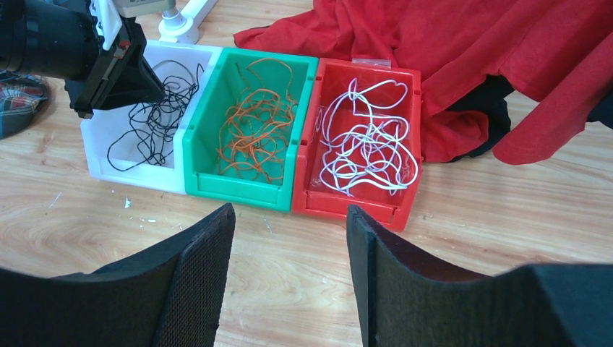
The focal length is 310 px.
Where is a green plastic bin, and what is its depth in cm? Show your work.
Location: (217, 182)
Opposite edges: (193, 115), (301, 135)
Apparent span = √((301 − 193)² + (135 − 115)²) = 110 px
True span ≈ 12.0 cm
Depth = focal length × true span ÷ apparent span = 310 × 12.0 ÷ 110 = 33.8 cm
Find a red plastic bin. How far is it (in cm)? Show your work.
Location: (318, 200)
Opposite edges: (303, 132), (420, 153)
Apparent span = √((420 − 303)² + (153 − 132)²) = 119 px
True span ≈ 11.9 cm
Depth = focal length × true span ÷ apparent span = 310 × 11.9 ÷ 119 = 31.0 cm
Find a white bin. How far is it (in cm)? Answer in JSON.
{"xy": [103, 128], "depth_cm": 35.6}
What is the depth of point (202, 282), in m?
0.100
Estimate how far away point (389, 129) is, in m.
0.378
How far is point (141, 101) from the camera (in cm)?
31.2
